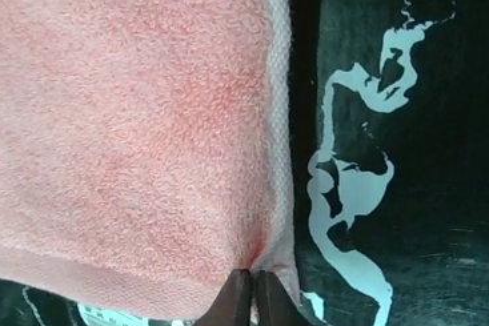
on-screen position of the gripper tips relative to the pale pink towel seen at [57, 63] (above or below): below
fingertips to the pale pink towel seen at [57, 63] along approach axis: 0.05m
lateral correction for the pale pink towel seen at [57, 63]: left
